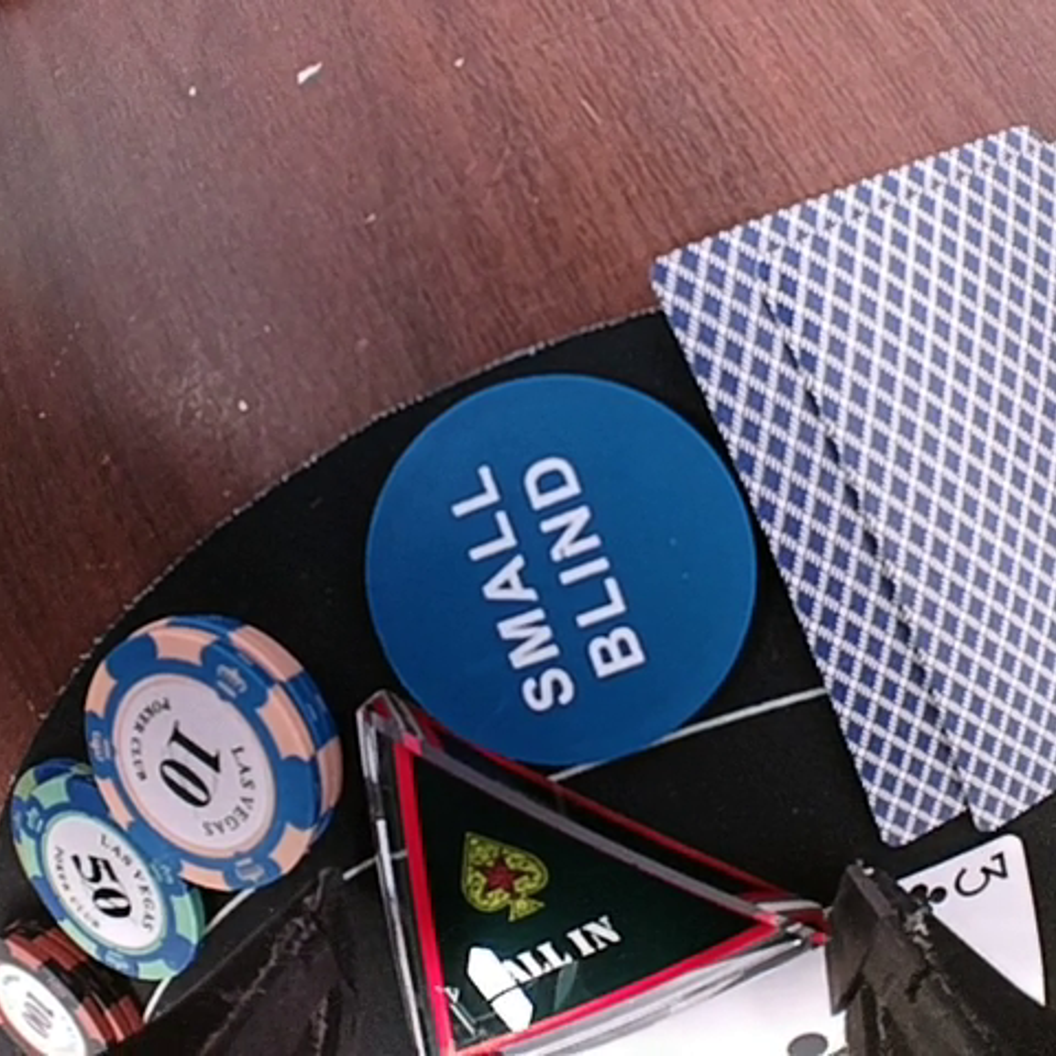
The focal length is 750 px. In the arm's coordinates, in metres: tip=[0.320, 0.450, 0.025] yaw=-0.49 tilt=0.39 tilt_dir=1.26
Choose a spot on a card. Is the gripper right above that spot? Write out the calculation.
Card: at (999, 339)
Going straight down, the gripper lands at: (599, 921)
Gap right in the image: about 0.054 m
Gap up in the image: about 0.077 m
Image right, in the arm's axes = (cos(yaw), sin(yaw)) = (cos(-0.49), sin(-0.49)) = (0.882, -0.471)
Image up, in the arm's axes = (-sin(yaw), cos(yaw)) = (0.471, 0.882)
Move = gap right * image right + gap up * image up = 0.054 * (0.882, -0.471) + 0.077 * (0.471, 0.882) = (0.084, 0.042) m
Goal = tip + move = (0.320, 0.450) + (0.084, 0.042) = (0.404, 0.492) m
Distance to move = sqrt(0.084^2 + 0.042^2) = 0.094 m
Lined up (within 0.02 m)? 0.094 >= 0.02, so no
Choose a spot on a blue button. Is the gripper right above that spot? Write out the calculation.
Blue button: at (564, 555)
Going straight down, the gripper lands at: (599, 921)
Gap right in the image: about -0.003 m
Gap up in the image: about 0.050 m
Image right, in the arm's axes = (cos(yaw), sin(yaw)) = (cos(-0.49), sin(-0.49)) = (0.882, -0.471)
Image up, in the arm's axes = (-sin(yaw), cos(yaw)) = (0.471, 0.882)
Move = gap right * image right + gap up * image up = -0.003 * (0.882, -0.471) + 0.050 * (0.471, 0.882) = (0.021, 0.046) m
Goal = tip + move = (0.320, 0.450) + (0.021, 0.046) = (0.341, 0.496) m
Distance to move = sqrt(0.021^2 + 0.046^2) = 0.051 m
Lined up (within 0.02 m)? 0.051 >= 0.02, so no
